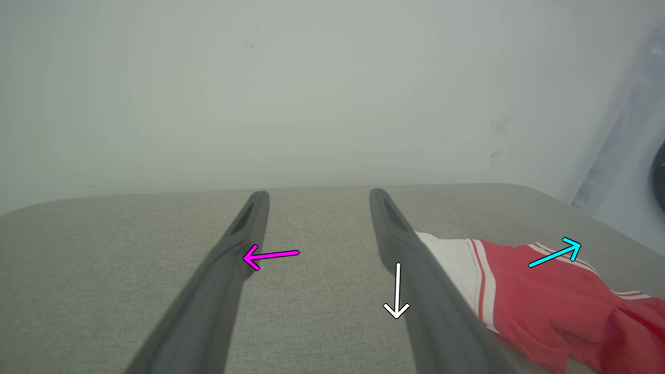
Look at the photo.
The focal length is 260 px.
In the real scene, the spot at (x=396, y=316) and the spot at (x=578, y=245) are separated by 36.3cm, point to point.
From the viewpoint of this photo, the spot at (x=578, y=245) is 39.1cm away.
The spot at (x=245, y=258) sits 8.0cm from the camera.
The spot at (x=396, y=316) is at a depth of 25.0cm.
